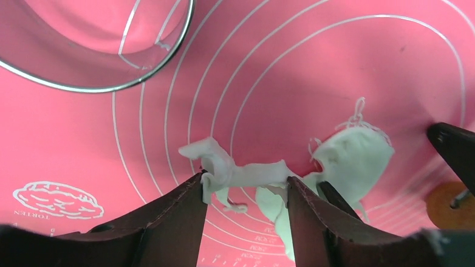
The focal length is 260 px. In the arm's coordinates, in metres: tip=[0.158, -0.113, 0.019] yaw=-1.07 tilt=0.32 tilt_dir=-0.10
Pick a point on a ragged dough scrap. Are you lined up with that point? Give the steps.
Ragged dough scrap: pixel (212, 155)
Where the gripper would land: (245, 173)
Gap right in the image ≈ -0.018 m
Gap up in the image ≈ 0.015 m
Image right, in the arm's axes = (cos(yaw), sin(yaw)) = (cos(-1.07), sin(-1.07)) = (0.480, -0.877)
Image up, in the arm's axes = (-sin(yaw), cos(yaw)) = (0.877, 0.480)
Move = gap right × image right + gap up × image up = -0.018 × (0.480, -0.877) + 0.015 × (0.877, 0.480) = (0.005, 0.023) m
Goal = tip + move = (0.158, -0.113) + (0.005, 0.023) = (0.163, -0.090) m
Length of the move = √(0.005² + 0.023²) = 0.024 m
Lined up (within 0.02 m)? 0.024 ≥ 0.02, so no
